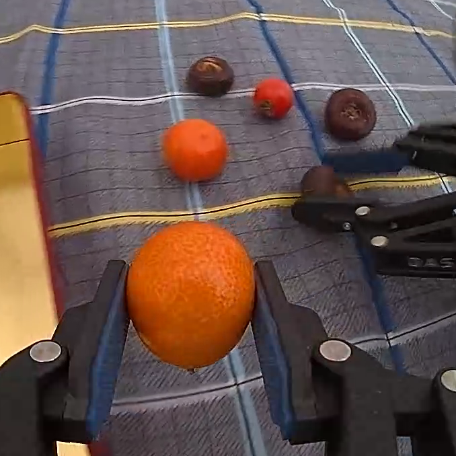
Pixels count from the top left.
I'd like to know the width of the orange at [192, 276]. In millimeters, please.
33 mm

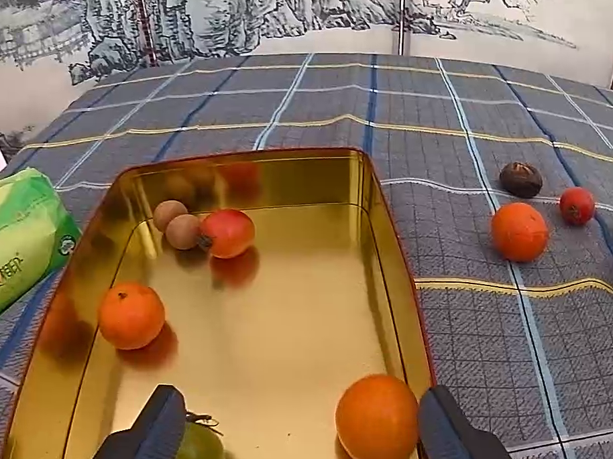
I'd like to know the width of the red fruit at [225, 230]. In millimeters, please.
33 mm

